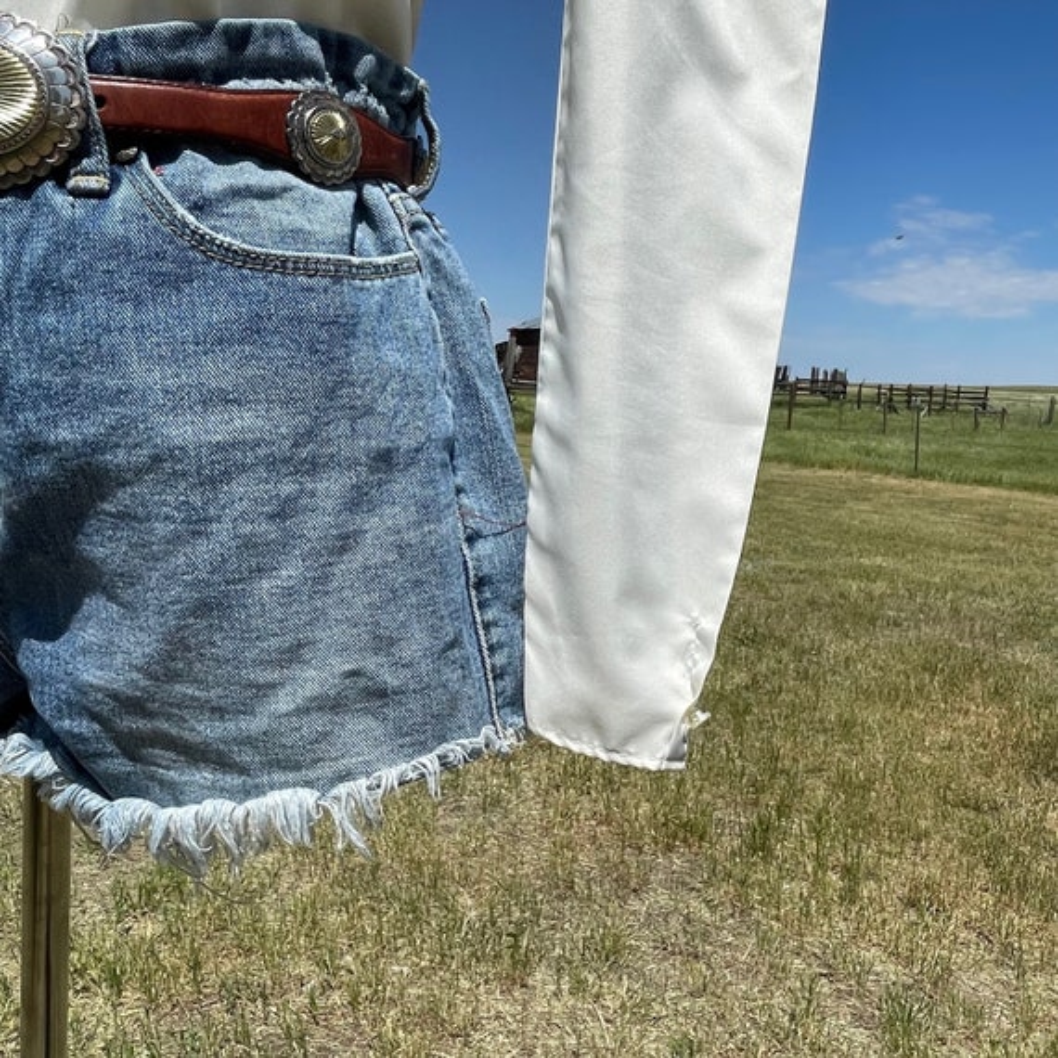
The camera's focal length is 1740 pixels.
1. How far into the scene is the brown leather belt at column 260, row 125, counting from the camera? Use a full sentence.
Looking through the camera, the brown leather belt at column 260, row 125 is about 26.7 in away.
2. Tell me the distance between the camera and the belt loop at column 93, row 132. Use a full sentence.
In this image, the depth of the belt loop at column 93, row 132 is roughly 25.9 in.
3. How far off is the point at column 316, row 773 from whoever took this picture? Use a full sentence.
The point at column 316, row 773 sits 27.4 in from the camera.
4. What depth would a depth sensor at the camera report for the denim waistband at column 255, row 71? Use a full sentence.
From the viewpoint of this photo, the denim waistband at column 255, row 71 is 27.0 in away.
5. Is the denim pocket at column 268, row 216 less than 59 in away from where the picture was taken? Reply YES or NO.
YES
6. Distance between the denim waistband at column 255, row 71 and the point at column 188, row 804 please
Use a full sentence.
The denim waistband at column 255, row 71 and the point at column 188, row 804 are 11.5 in apart.
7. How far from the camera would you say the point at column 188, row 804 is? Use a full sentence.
The distance from the camera to the point at column 188, row 804 is 27.4 in.
